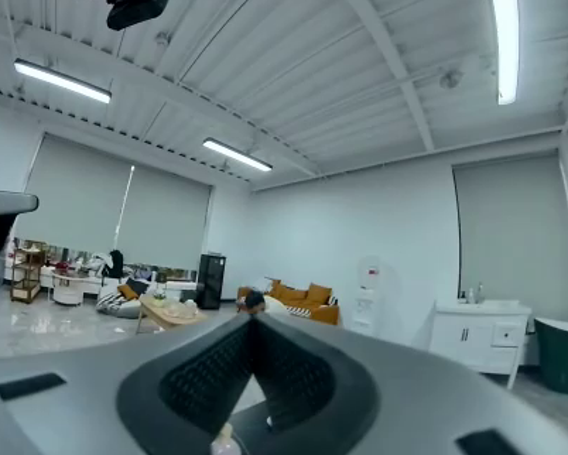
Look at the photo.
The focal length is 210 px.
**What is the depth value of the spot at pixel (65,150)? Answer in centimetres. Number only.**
238.3

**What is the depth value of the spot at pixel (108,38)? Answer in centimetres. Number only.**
107.6

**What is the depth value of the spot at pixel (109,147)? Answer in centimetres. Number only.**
280.8

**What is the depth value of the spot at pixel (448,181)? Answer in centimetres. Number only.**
242.4

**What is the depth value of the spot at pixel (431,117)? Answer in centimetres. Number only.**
207.8

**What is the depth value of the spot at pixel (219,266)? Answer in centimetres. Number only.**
395.9

